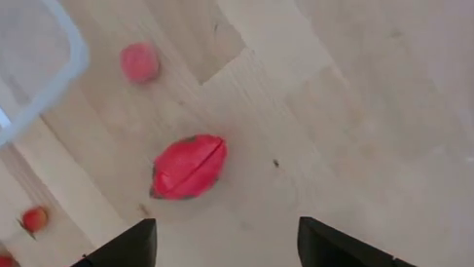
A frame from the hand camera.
For alignment with the large strawberry, what lateral step should the arm take? Give it in cm. Tell me briefly. -> 1.6 centimetres to the left.
Suppose you drive the end effector forward by 6 centimetres. Would you still come up short of the large strawberry? -> Yes.
